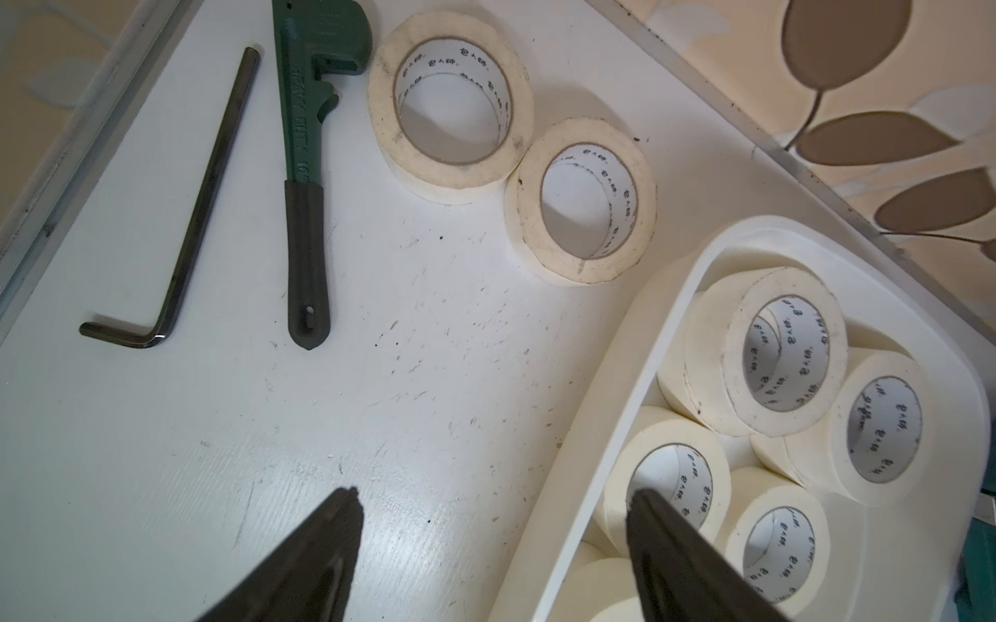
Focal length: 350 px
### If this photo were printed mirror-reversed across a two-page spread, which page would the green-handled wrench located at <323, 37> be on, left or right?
right

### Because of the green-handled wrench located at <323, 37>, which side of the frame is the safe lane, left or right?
right

